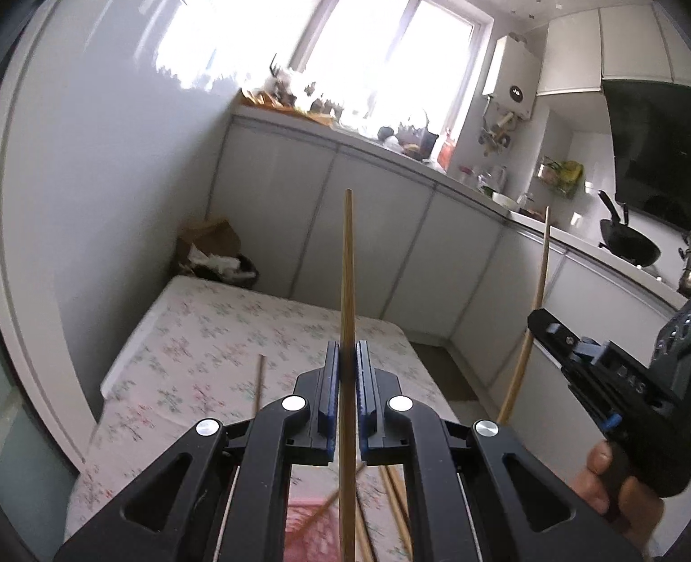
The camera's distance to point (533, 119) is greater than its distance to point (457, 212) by 17.6 cm.
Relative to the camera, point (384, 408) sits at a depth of 8.0 cm.
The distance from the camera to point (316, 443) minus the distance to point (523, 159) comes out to -124.6 cm.
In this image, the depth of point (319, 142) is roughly 87.3 cm.
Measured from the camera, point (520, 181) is 133.0 cm away.
